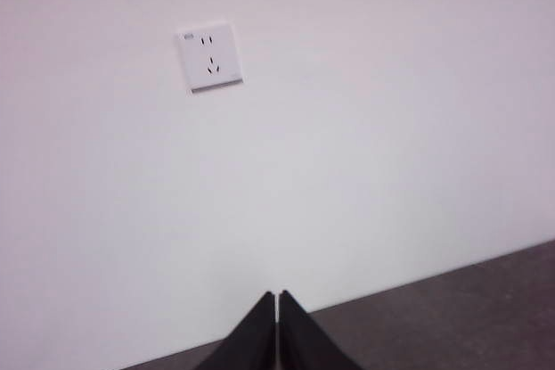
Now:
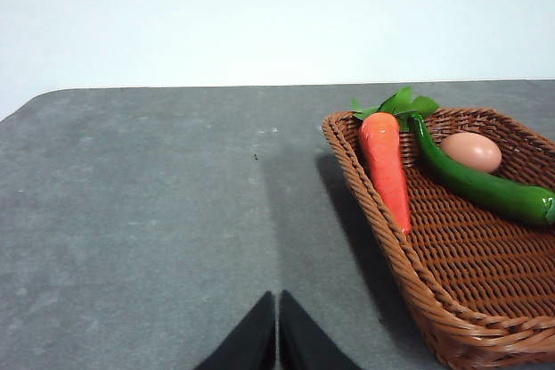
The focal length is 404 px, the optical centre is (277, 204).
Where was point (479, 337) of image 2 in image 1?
out of view
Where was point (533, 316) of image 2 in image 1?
out of view
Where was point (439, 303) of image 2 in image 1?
out of view
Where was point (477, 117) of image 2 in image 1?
out of view
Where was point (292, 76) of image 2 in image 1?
hidden
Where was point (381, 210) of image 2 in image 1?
out of view
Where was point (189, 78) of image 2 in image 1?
[193, 343]
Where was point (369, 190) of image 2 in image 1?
out of view
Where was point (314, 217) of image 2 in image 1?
out of view
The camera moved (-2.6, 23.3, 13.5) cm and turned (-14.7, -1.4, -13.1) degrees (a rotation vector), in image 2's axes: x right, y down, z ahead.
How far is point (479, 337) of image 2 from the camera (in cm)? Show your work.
In image 1: out of view, so can't triangulate
Estimated depth ≈ 18.6 cm
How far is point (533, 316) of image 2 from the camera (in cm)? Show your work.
In image 1: out of view, so can't triangulate
Estimated depth ≈ 25.9 cm
